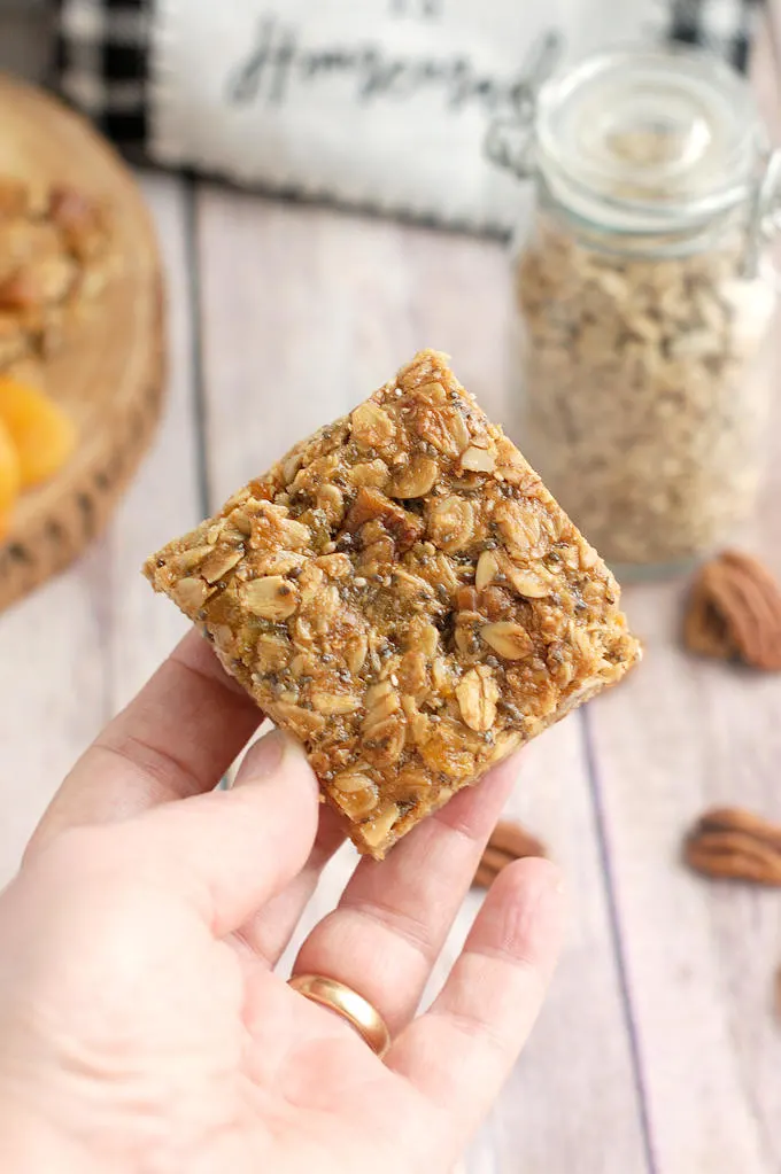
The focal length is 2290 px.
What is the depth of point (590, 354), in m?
0.514
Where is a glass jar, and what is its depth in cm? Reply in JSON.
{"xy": [646, 301], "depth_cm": 51.0}
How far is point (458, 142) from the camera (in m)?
0.627
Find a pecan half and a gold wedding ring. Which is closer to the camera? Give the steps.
Pecan half: pixel (505, 852), depth ≈ 52.5 cm
Gold wedding ring: pixel (346, 1008), depth ≈ 43.7 cm
Depths: 43.7 < 52.5
Answer: gold wedding ring
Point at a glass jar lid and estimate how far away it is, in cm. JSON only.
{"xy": [649, 139], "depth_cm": 52.0}
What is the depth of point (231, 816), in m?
0.402
